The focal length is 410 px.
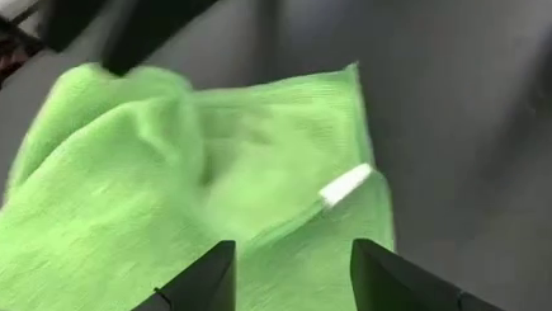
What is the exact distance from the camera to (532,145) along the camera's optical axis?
0.694 feet

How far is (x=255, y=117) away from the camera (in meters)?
0.24

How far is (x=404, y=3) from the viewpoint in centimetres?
29.2

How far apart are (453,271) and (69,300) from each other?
0.16 metres

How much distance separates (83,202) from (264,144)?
97 millimetres

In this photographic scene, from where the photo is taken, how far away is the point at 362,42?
0.27 meters

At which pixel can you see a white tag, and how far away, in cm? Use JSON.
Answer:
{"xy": [343, 184], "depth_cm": 20.3}

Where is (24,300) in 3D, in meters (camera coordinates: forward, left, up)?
(0.161, 0.105, -0.060)

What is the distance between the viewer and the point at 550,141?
0.697ft

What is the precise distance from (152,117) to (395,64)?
5.79 inches

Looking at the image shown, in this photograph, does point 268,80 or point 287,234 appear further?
point 268,80

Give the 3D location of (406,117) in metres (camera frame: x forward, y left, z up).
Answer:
(0.229, -0.070, 0.020)

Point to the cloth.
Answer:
[177,184]

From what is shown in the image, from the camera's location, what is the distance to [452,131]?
0.22 metres

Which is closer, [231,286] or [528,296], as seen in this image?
[231,286]

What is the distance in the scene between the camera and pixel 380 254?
3.66 inches

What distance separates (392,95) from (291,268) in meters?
0.12

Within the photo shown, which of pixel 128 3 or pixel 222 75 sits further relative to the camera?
pixel 222 75

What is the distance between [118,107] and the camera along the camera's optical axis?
207 mm
